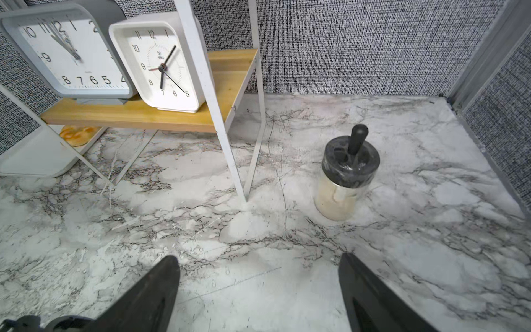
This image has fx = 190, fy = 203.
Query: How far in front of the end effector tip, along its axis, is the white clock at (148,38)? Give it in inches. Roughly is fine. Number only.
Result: 6
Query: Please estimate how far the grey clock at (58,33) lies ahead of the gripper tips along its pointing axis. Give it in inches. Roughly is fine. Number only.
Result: 8
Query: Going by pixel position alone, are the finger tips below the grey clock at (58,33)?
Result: yes
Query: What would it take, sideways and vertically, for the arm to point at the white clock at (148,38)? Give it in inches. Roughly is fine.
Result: 5 to the left, then 4 up
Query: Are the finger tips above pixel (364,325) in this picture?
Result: yes
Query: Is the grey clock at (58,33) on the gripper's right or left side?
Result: left
